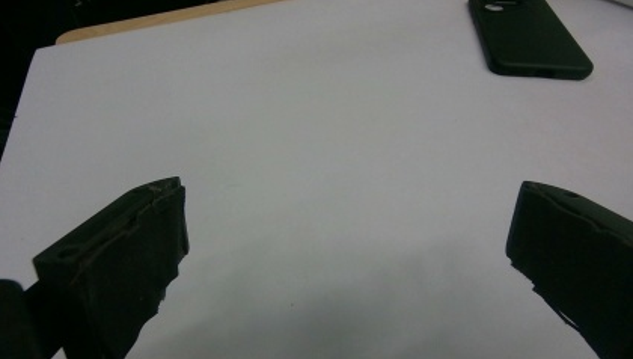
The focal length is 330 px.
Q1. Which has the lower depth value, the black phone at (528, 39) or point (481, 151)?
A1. point (481, 151)

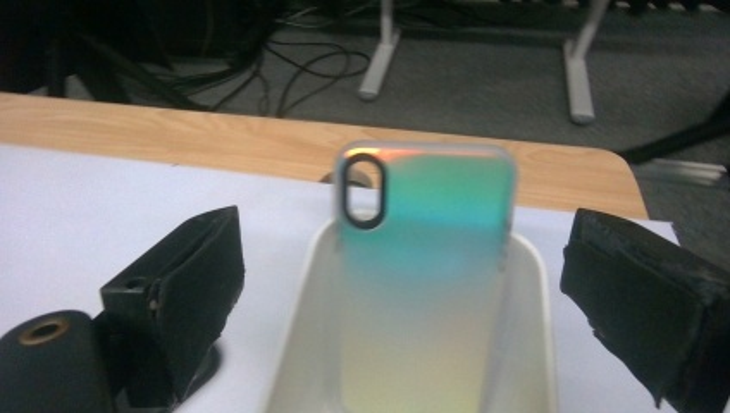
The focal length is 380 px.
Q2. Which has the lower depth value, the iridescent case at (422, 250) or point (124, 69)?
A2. the iridescent case at (422, 250)

